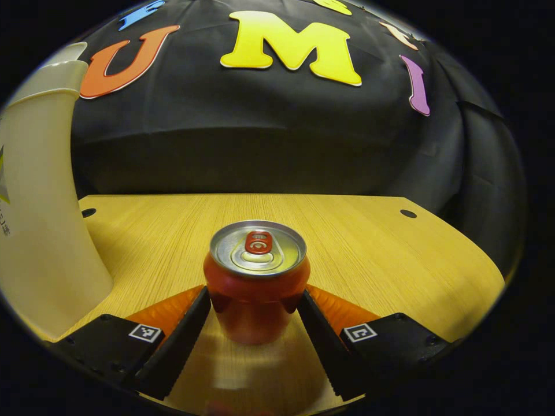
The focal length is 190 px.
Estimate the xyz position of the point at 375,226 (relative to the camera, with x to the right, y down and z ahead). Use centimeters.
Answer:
(19.7, 4.1, 33.3)

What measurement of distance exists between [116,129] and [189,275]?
416 mm

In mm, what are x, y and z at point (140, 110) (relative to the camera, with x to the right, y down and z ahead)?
(-300, -258, 274)

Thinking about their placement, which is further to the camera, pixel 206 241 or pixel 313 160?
pixel 313 160

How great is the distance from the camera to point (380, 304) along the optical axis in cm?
15.9

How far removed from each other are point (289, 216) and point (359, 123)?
1.027 feet

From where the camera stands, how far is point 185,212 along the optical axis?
331 millimetres

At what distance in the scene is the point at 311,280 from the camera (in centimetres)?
19.8

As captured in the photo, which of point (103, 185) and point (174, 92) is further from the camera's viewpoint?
point (103, 185)

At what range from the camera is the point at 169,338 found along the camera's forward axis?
56 millimetres

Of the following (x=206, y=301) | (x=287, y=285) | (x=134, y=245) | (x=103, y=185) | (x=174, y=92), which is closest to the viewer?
(x=287, y=285)

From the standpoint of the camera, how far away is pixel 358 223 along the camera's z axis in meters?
0.338

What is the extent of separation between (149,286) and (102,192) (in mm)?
450

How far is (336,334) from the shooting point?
0.071m

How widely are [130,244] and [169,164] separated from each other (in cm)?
23.0

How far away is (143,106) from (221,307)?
1.511ft

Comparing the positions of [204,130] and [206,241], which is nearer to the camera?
[206,241]

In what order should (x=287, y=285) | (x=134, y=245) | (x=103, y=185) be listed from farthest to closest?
(x=103, y=185) → (x=134, y=245) → (x=287, y=285)

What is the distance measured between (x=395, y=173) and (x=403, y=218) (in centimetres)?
18.0

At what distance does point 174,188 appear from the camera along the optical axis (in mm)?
398

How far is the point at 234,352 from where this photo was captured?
0.104 metres

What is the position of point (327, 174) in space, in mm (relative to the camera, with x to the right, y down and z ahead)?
(123, -94, 436)

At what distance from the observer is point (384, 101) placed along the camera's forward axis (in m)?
0.353
